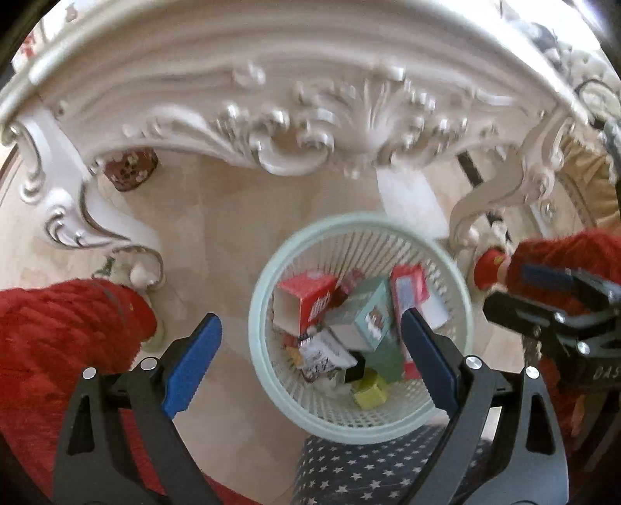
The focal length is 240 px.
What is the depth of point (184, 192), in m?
0.543
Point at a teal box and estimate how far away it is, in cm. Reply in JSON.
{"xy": [363, 319], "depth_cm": 23.8}
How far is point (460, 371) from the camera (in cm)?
6.4
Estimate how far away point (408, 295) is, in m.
0.254
